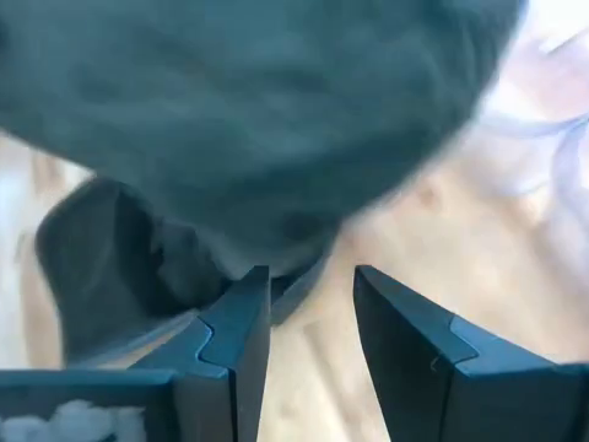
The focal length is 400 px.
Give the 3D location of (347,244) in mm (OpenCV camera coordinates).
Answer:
(40, 18, 305)

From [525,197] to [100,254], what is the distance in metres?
0.33

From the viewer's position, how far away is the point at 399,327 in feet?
0.26

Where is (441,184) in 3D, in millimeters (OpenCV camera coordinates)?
(108, -27, 298)

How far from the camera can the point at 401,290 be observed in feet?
0.30

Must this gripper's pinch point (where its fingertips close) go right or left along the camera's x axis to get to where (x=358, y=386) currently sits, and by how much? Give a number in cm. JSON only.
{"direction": "right", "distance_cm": 3.6}

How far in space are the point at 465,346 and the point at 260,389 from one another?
0.143 feet

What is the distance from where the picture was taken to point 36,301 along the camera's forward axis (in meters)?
0.39

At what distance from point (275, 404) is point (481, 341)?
0.25 m

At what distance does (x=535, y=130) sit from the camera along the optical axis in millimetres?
289

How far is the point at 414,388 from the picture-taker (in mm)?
73

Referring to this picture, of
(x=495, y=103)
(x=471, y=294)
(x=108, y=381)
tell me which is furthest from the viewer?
(x=495, y=103)

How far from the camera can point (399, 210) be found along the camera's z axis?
302mm

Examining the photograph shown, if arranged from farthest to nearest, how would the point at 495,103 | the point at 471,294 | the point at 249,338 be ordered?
the point at 495,103
the point at 471,294
the point at 249,338

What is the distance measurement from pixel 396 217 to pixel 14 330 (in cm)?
38.1

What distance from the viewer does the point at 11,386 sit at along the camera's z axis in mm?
33

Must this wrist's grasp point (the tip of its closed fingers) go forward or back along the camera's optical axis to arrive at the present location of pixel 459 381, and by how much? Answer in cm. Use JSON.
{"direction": "back", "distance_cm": 5.0}

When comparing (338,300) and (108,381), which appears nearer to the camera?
(108,381)

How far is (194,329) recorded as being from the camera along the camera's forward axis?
0.07 metres

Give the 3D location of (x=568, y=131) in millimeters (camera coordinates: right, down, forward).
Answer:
(192, -62, 282)

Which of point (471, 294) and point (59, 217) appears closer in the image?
point (471, 294)

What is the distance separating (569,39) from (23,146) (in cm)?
57.0

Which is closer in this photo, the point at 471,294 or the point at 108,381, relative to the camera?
the point at 108,381

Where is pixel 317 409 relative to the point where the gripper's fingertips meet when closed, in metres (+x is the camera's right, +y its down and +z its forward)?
(0.008, 0.111, 0.165)

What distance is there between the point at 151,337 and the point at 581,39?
39.3 centimetres

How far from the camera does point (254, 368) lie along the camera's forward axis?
0.244 ft

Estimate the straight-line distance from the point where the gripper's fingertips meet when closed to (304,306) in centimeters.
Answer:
19.7
